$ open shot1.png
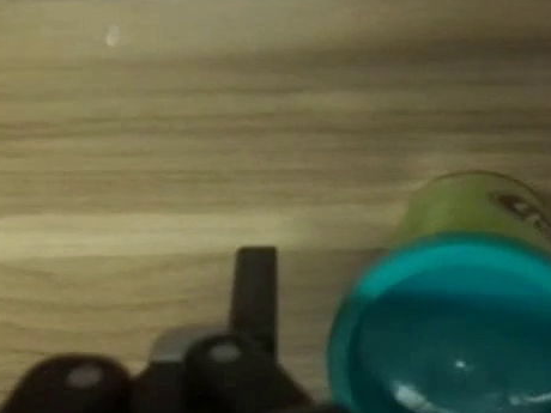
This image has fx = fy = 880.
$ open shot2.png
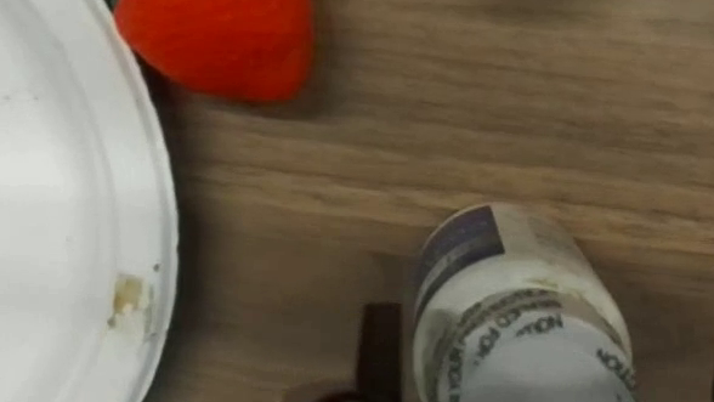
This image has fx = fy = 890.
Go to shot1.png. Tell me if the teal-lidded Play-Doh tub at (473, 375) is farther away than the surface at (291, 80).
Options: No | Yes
No
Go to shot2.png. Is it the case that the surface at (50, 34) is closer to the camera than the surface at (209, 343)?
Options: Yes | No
Yes
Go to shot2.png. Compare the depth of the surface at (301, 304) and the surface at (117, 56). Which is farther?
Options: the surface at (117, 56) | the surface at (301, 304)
the surface at (301, 304)
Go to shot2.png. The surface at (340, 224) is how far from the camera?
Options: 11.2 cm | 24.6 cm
24.6 cm
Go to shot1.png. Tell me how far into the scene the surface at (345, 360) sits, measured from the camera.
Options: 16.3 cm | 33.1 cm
16.3 cm
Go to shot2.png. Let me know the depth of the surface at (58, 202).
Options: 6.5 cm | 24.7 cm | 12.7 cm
24.7 cm
